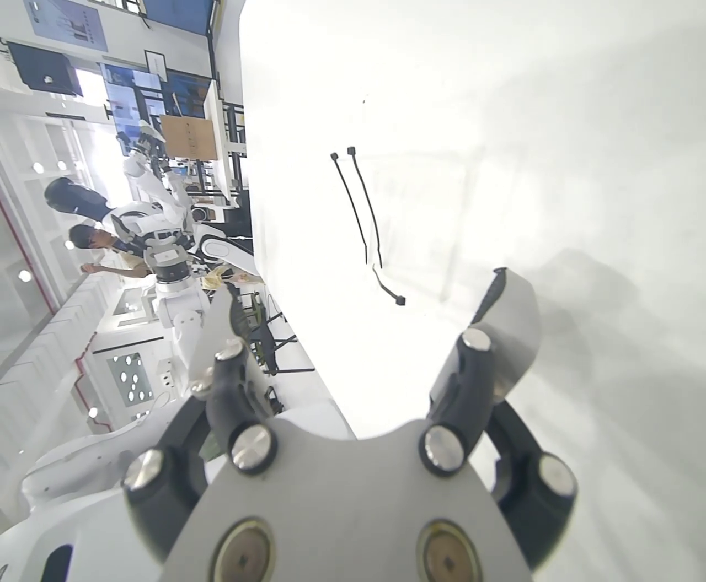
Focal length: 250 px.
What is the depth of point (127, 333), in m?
4.457
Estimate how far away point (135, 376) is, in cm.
458.8
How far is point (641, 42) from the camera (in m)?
0.079
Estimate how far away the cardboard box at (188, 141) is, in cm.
146.9
